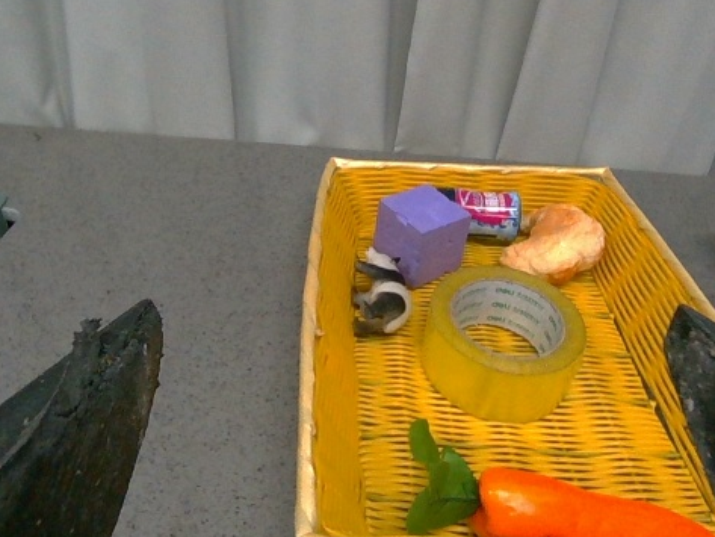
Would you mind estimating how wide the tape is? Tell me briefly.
About 0.106 m, judging by the image.
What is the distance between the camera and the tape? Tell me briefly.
About 0.396 m from the camera.
